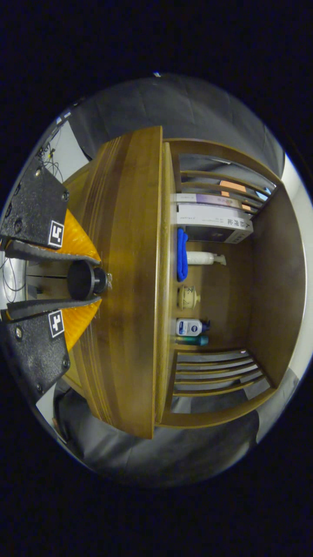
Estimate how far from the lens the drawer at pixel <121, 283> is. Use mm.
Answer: 151 mm
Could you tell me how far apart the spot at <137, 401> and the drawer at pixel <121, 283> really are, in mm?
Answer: 169 mm
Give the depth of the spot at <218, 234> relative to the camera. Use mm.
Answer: 385 mm
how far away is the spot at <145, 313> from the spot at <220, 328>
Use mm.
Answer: 467 mm
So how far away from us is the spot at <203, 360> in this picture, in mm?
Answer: 416 mm
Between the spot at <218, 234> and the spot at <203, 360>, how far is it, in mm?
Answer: 427 mm
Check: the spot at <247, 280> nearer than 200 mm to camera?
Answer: no
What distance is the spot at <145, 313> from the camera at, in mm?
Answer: 145 mm
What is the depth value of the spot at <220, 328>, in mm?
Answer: 462 mm
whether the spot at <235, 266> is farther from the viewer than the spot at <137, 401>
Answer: yes
